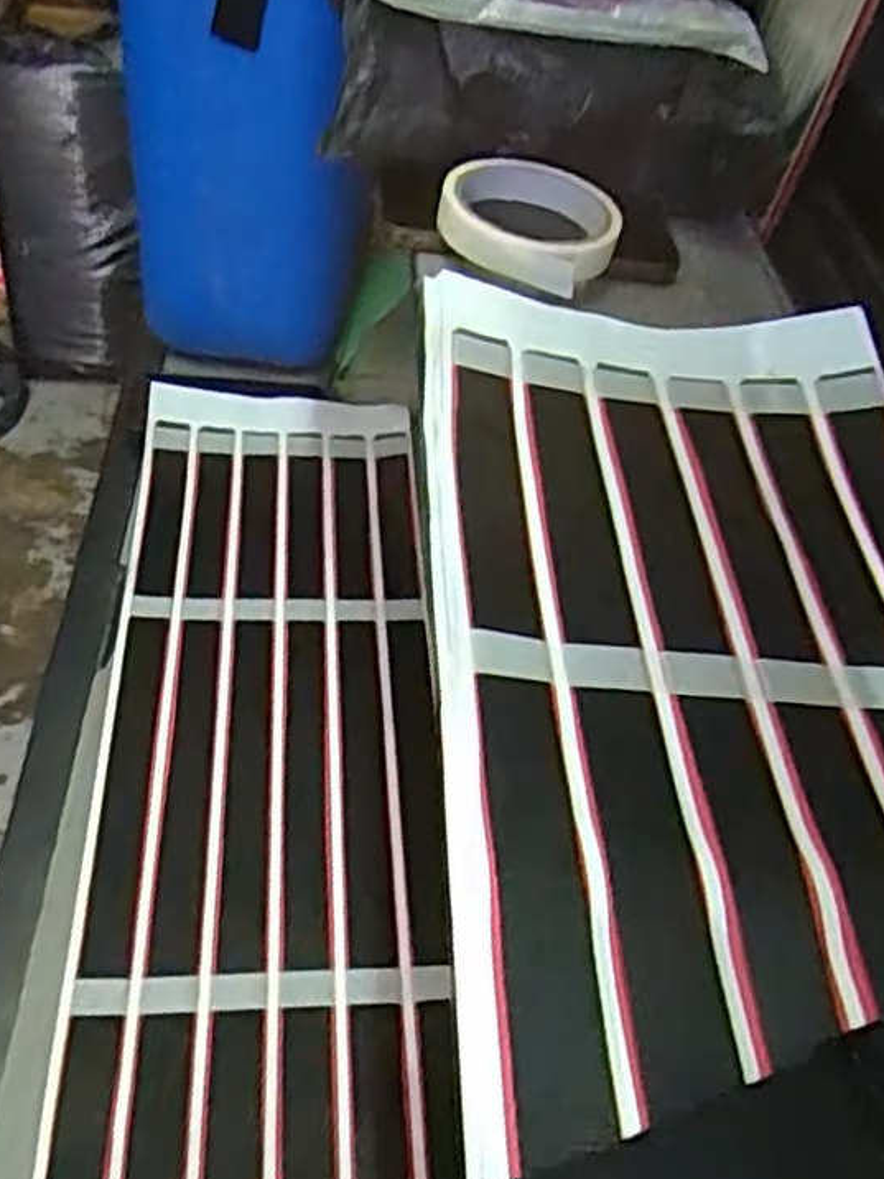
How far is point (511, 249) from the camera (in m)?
0.54
